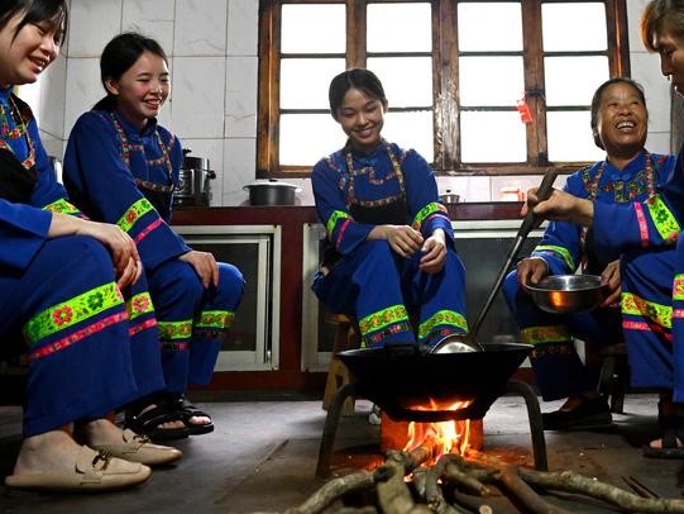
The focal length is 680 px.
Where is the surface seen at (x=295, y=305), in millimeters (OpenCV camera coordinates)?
(-229, 241, 3490)

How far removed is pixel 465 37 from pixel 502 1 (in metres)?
0.34

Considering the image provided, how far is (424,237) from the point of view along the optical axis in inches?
97.7

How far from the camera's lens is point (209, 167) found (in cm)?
418

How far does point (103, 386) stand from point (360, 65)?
320 centimetres

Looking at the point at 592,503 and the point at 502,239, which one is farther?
the point at 502,239

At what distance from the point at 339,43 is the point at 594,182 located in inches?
96.0

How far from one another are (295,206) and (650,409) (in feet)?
6.25

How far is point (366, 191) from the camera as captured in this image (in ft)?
8.75

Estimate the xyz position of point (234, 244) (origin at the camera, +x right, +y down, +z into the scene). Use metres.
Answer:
(-0.54, -0.07, 3.55)

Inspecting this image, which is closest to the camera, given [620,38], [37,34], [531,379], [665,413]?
[37,34]

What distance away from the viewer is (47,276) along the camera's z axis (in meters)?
1.53

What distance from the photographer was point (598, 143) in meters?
2.46

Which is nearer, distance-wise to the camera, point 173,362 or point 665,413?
point 665,413

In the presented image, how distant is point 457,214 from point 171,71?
2.07 metres

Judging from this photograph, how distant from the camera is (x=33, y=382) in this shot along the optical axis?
4.95 ft

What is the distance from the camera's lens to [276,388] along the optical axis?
3474 mm

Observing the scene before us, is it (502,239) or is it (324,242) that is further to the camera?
(502,239)

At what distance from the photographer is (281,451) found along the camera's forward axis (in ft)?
6.45

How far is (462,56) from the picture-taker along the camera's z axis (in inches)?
166

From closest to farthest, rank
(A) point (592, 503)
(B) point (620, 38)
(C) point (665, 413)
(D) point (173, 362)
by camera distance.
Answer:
(A) point (592, 503) < (C) point (665, 413) < (D) point (173, 362) < (B) point (620, 38)

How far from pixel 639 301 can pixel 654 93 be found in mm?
2740

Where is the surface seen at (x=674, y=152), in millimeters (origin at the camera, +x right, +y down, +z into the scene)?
(1988, -622, 3879)
